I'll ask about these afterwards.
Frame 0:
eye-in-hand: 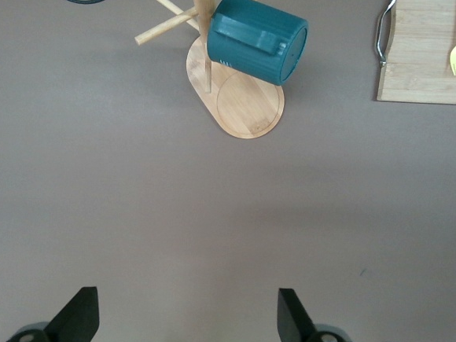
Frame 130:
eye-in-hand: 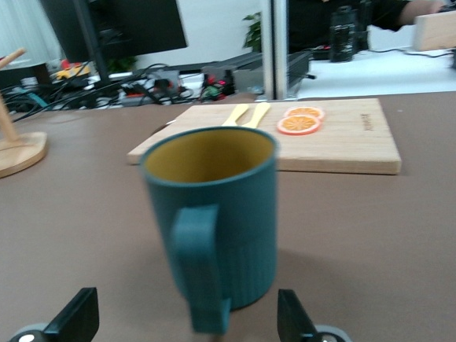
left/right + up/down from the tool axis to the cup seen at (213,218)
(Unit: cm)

1.4cm right; 5.0cm up.

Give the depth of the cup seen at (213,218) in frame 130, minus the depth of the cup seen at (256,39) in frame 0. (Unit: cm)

-17.8cm.

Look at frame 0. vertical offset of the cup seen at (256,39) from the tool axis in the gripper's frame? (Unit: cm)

21.0cm up.

